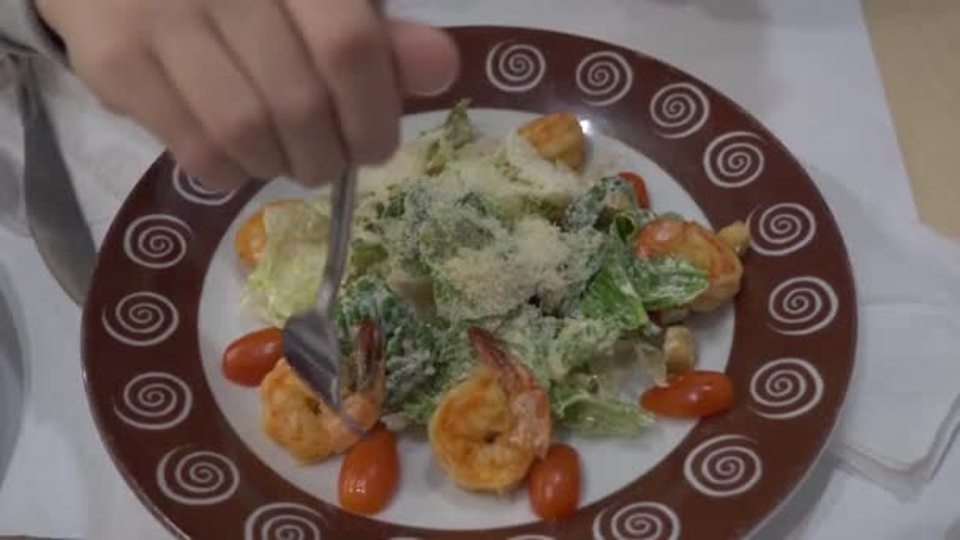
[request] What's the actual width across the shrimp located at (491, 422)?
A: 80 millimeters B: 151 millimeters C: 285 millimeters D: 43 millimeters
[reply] D
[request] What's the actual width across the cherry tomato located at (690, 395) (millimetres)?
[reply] 17 millimeters
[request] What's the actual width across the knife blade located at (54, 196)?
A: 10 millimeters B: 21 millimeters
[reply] B
